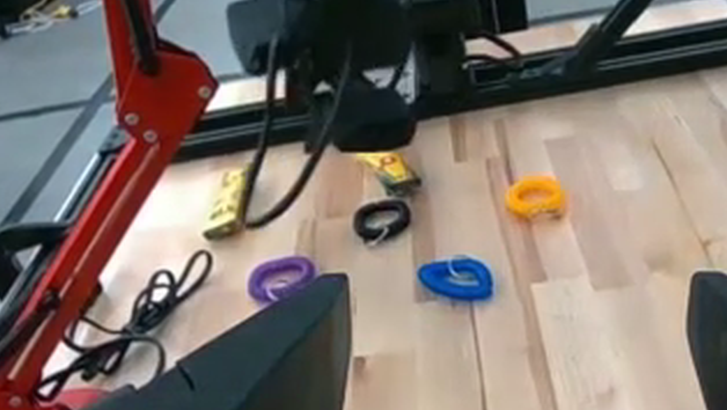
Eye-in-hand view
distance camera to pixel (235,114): 85.2 cm
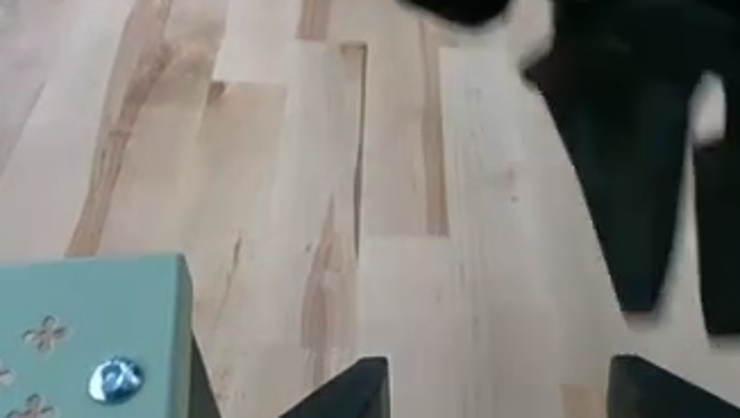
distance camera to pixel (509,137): 40.9 cm
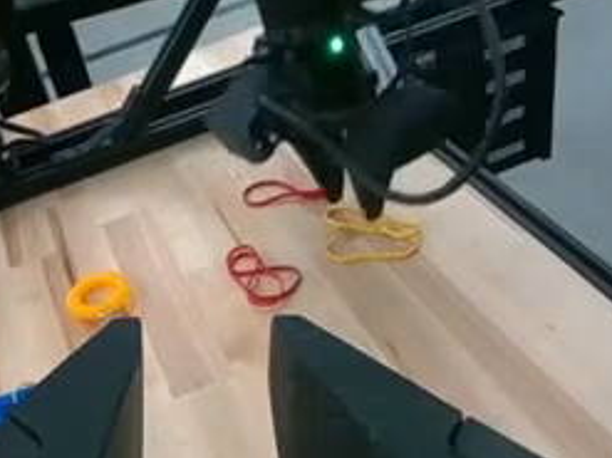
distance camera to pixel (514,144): 94.6 cm
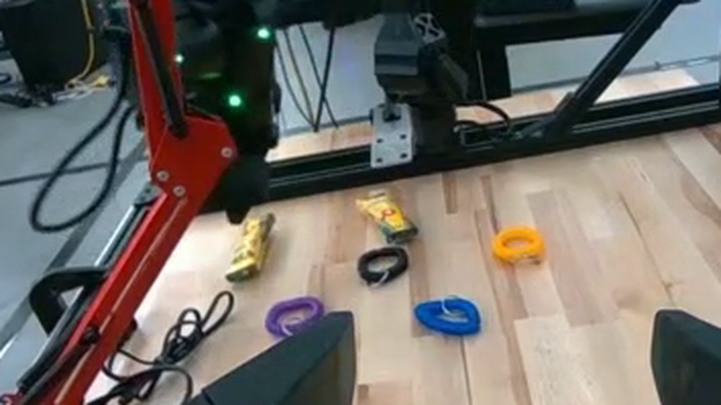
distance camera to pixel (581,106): 74.4 cm
